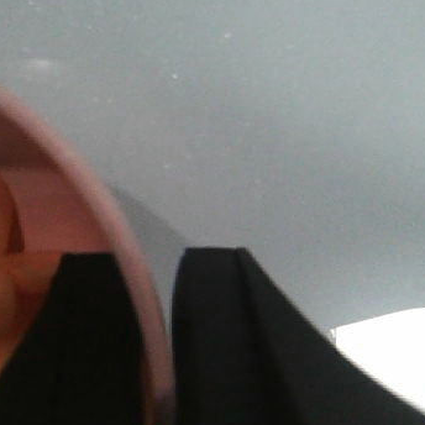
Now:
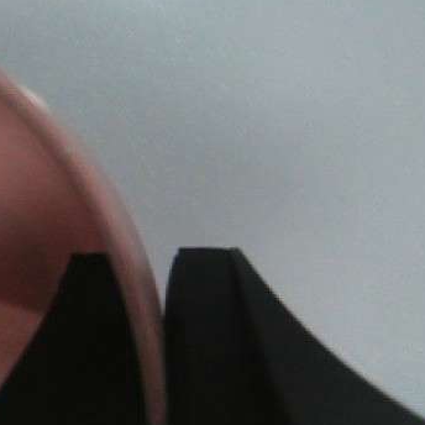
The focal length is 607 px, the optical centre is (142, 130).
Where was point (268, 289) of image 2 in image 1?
on the gripper
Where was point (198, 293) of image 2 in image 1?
on the gripper
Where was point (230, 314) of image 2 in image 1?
on the gripper
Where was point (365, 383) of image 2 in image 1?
on the gripper
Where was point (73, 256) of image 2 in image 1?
on the gripper
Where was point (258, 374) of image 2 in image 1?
on the gripper
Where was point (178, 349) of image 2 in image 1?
on the gripper
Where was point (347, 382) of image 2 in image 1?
on the gripper
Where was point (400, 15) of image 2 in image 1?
out of view
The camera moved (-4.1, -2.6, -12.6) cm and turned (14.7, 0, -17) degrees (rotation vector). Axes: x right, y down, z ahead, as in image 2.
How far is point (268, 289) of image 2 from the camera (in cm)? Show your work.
In image 1: it moves with the camera, so can't triangulate
Depth ≈ 9.8 cm
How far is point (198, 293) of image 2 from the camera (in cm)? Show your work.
In image 1: it moves with the camera, so can't triangulate
Depth ≈ 10.0 cm
